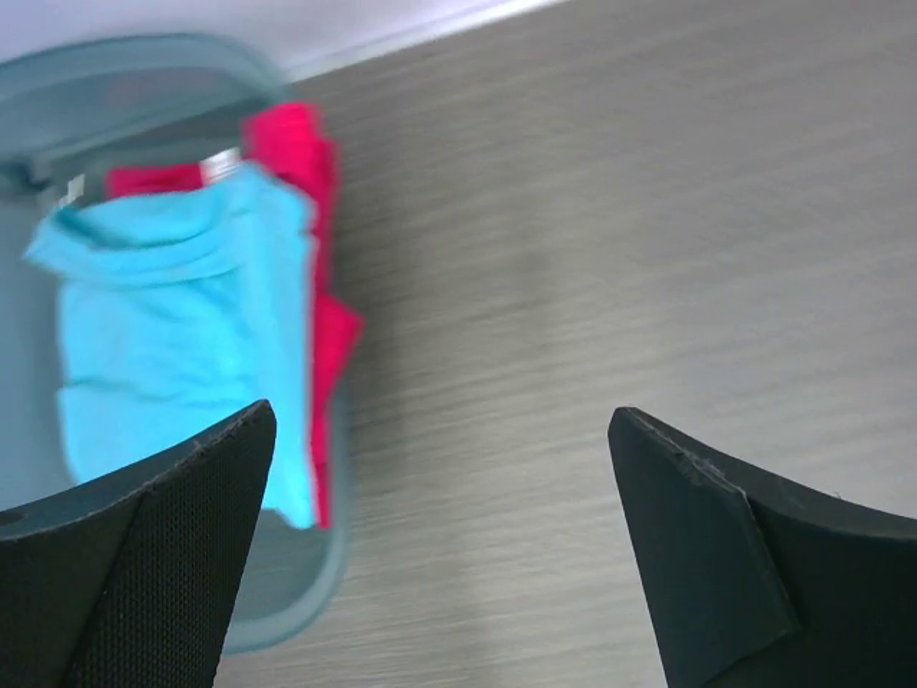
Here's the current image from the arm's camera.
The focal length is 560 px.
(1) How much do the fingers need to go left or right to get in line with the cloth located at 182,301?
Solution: Best guess: 17.3 cm to the left.
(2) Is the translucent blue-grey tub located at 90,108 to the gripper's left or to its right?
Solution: My answer: left.
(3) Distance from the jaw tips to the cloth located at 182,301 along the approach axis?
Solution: It's 17.1 cm.
